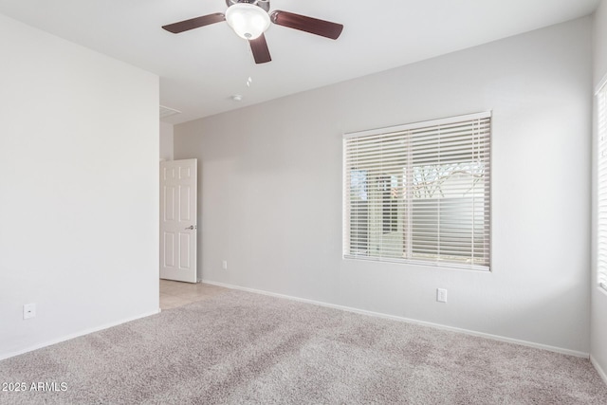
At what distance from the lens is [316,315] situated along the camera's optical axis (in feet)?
11.2

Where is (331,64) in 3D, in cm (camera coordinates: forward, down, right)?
(322, -142, 29)

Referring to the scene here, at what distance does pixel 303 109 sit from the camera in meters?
3.96

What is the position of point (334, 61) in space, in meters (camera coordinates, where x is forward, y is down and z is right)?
(3.14, -1.43, 0.31)

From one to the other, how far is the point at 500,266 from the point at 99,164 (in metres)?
3.82

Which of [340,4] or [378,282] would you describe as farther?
[378,282]

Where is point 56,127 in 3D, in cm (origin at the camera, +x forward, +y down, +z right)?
(269, -65, -213)

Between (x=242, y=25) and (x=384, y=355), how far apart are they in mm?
2574

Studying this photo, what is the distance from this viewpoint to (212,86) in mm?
3768

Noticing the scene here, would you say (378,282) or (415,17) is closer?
(415,17)

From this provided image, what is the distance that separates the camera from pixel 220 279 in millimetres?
4777

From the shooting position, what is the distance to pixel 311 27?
6.50 ft

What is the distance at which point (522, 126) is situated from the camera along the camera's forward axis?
2658 mm

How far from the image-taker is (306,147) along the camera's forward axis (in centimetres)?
393

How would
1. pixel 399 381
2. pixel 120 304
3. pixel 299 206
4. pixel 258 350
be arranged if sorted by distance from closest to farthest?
pixel 399 381 < pixel 258 350 < pixel 120 304 < pixel 299 206

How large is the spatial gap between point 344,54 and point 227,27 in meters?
1.12

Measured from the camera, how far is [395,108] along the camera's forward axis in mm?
3299

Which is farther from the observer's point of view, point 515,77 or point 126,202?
point 126,202

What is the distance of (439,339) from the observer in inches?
110

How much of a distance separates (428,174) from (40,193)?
348cm

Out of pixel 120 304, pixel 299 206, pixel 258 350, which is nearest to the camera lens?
pixel 258 350

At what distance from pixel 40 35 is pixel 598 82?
4.39 m

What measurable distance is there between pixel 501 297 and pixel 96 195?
3.83m
